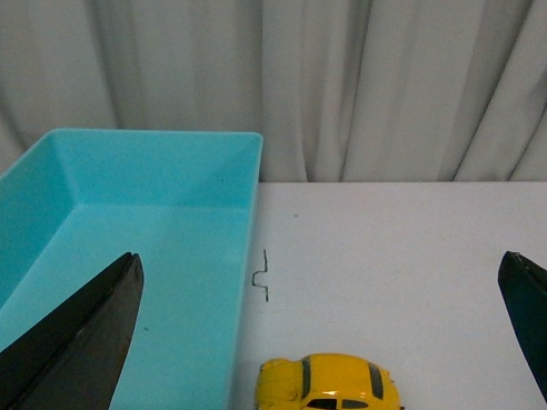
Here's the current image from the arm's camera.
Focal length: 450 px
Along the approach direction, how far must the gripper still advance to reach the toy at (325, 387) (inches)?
Estimated 4.3 in.
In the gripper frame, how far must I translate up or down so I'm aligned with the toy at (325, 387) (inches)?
The gripper should go 8.5 in down.
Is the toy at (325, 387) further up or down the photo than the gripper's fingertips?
In the photo, the toy at (325, 387) appears further down.
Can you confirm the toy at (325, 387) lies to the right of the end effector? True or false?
True.
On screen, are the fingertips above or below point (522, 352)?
In the frame, the fingertips are above point (522, 352).
